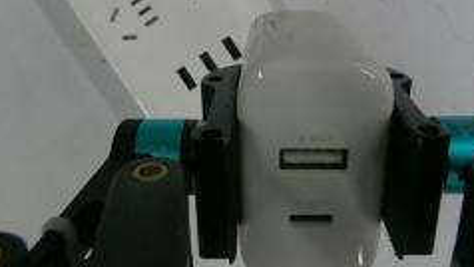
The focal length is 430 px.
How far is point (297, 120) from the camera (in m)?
0.08
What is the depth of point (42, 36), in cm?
25.1
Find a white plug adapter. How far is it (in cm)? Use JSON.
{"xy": [317, 94], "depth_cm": 8.2}
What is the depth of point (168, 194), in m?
0.07
